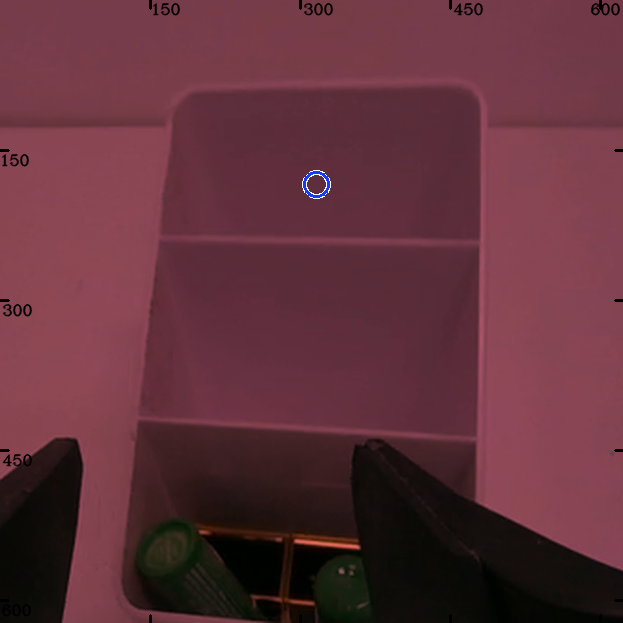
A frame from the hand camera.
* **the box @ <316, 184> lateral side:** Right
